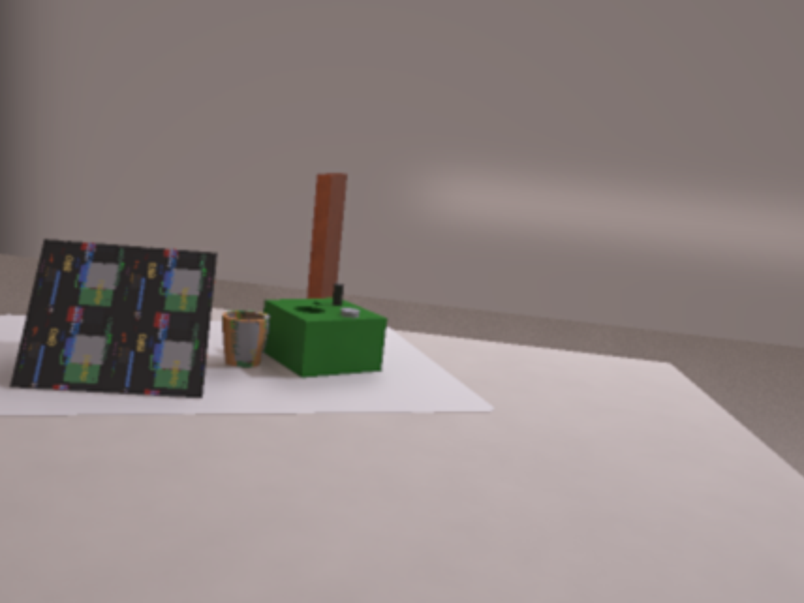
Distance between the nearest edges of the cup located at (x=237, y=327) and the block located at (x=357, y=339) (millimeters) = 14
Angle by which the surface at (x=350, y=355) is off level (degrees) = 90
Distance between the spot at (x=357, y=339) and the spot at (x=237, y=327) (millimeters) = 131
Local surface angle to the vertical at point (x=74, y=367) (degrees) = 41
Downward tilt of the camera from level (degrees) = 11
